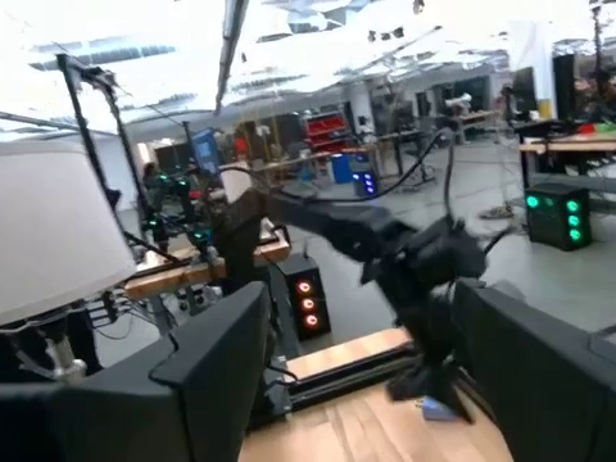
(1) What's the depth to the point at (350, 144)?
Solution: 553.2 cm.
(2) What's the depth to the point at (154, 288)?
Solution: 190.0 cm.
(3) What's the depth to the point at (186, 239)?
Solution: 240.4 cm.
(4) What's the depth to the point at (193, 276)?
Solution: 191.1 cm.
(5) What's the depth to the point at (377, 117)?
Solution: 544.4 cm.
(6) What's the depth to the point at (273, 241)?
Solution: 210.7 cm.
